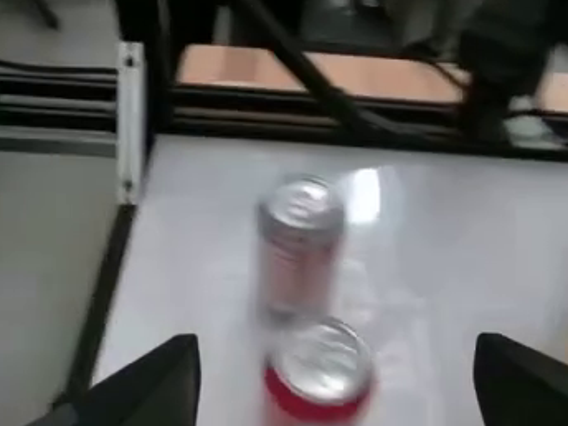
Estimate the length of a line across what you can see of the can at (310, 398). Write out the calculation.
Real size ≈ 5.8 cm
Edges: (266, 398), (369, 398)
Size in the image = 369 - 266 = 103 px
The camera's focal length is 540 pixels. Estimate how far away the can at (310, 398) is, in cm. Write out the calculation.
Distance = focal length * real size / size in the image = 540 * 5.8 / 103 = 30.4 cm
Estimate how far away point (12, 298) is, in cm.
135.8
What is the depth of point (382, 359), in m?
0.44
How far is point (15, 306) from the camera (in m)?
1.34
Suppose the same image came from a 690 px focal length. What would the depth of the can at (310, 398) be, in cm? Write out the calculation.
Distance = focal length * real size / size in the image = 690 * 5.8 / 103 = 38.9 cm
